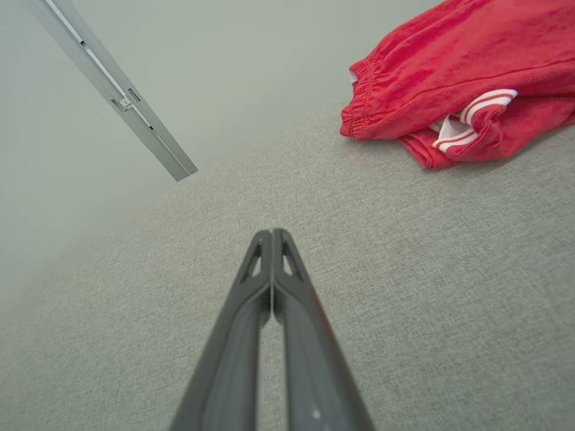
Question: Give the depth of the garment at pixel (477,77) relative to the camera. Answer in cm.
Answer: Roughly 22.2 centimetres.

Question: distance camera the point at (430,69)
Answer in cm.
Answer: The depth is 25.0 centimetres.

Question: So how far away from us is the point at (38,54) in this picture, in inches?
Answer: The camera is 23.1 inches from the point at (38,54).

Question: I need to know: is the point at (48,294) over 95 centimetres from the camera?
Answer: No.

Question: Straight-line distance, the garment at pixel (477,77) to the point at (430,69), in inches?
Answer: Approximately 1.6 inches.

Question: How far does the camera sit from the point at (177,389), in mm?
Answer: Looks like 200 millimetres.

